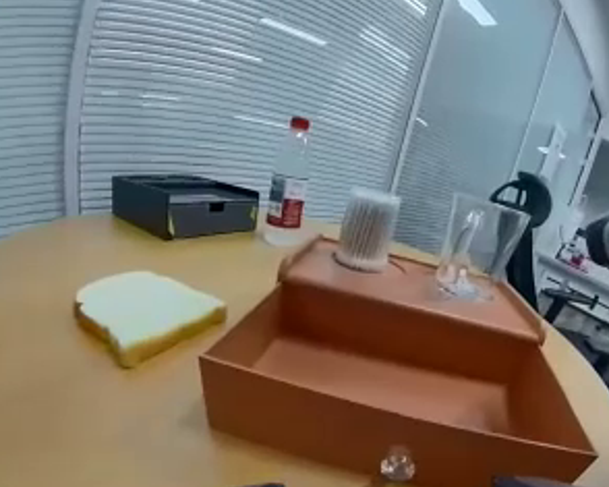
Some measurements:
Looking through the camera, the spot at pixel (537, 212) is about 832mm away.
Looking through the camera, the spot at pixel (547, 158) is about 2030mm away.
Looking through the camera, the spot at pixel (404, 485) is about 140mm away.
